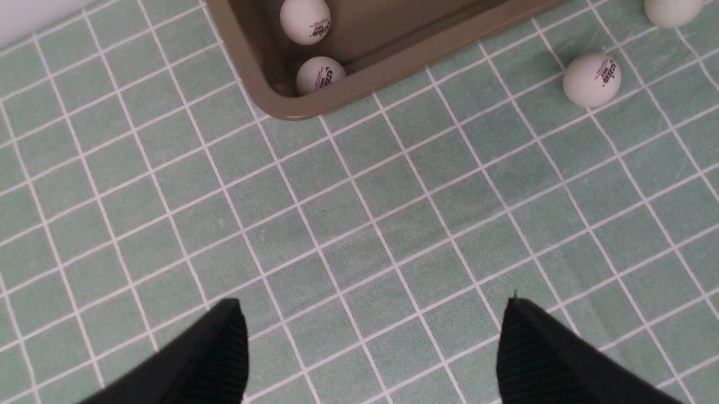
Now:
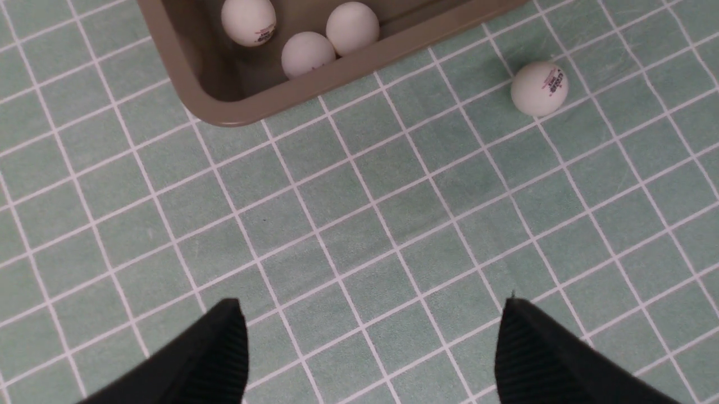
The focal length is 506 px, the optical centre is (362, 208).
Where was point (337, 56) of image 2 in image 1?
[389, 54]
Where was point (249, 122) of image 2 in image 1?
[311, 116]
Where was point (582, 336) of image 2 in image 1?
[640, 326]
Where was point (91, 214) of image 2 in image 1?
[167, 205]
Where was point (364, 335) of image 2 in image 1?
[421, 321]
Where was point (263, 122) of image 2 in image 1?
[321, 119]
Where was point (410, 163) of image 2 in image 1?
[463, 155]
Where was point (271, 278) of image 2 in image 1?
[331, 265]
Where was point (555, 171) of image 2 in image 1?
[610, 161]
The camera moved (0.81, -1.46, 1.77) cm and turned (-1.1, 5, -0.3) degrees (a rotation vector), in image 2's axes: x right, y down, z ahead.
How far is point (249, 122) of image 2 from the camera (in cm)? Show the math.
In image 1: (311, 116)
Lens distortion: small
With the camera's turn undone = (311, 116) rotated by (1.1, -5, 0.3) degrees = (266, 104)
Parallax in y = 104 - 122 = -18 px
Pixels from centre = 104 - 208 = -104 px
Depth = (focal length * move down - pixels from centre * move ahead) / parallax = (506 * (-1.46) - (-104) * 1.77) / (-18) = (-738.76 - (-184.08)) / (-18) = -554.68 / (-18) = 30.8 cm
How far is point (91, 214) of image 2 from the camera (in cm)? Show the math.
In image 1: (167, 205)
Lens distortion: small
With the camera's turn undone = (167, 205) rotated by (1.1, -5, 0.3) degrees = (114, 194)
Parallax in x = 114 - 91 = 23 px
Pixels from centre = 114 - 362 = -248 px
Depth = (focal length * move right - pixels from centre * move ahead) / parallax = (506 * 0.81 - (-248) * 1.77) / 23 = (409.86 - (-438.96)) / 23 = 848.82 / 23 = 36.9 cm
